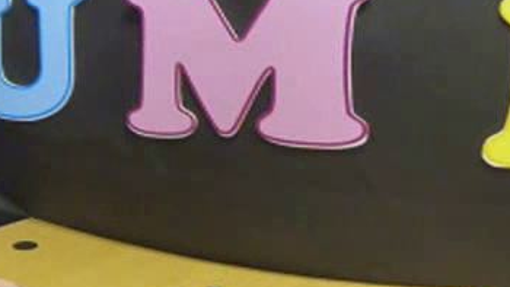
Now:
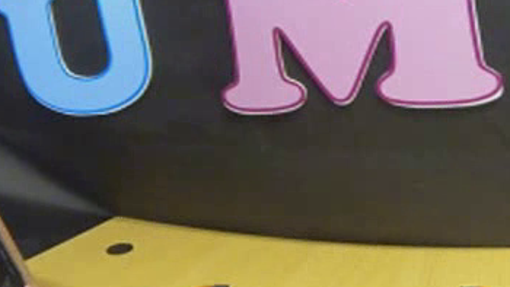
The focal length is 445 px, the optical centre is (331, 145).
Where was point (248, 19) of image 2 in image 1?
[157, 52]
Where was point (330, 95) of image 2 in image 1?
[216, 127]
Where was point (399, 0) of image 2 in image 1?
[285, 49]
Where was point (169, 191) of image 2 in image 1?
[76, 199]
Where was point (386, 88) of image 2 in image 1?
[264, 126]
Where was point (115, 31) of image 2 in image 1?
[49, 48]
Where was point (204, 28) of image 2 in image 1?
[121, 55]
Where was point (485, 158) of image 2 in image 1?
[350, 198]
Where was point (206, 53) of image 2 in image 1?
[119, 77]
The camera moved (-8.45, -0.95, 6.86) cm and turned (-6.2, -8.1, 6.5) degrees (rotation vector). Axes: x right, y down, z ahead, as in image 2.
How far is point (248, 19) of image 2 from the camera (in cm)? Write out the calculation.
Match in image 1: (157, 52)
Lens distortion: too large to triangulate
Depth ~ 56.0 cm
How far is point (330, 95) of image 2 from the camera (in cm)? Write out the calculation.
Match in image 1: (216, 127)
Lens distortion: too large to triangulate
Depth ~ 58.7 cm
